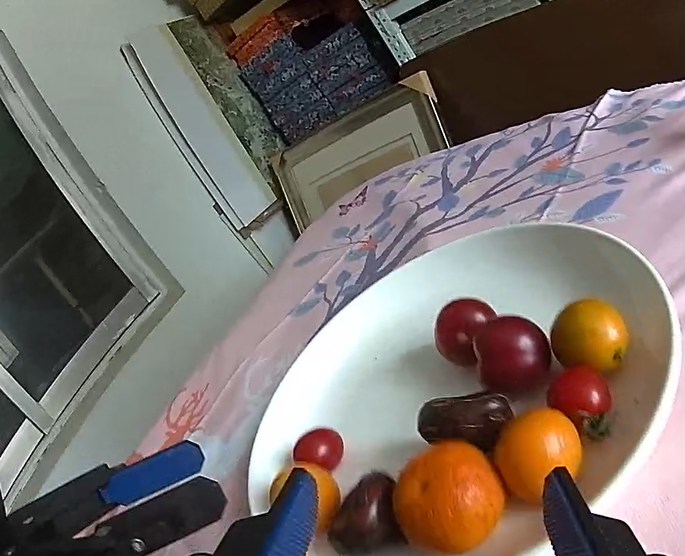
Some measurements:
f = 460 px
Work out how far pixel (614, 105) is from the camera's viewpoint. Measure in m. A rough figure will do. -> 0.49 m
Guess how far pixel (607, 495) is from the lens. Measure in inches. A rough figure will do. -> 5 in
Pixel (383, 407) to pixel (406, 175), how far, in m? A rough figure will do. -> 0.46 m
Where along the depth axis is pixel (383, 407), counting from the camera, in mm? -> 283 mm
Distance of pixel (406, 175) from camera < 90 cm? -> yes
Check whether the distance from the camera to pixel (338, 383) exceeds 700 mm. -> no
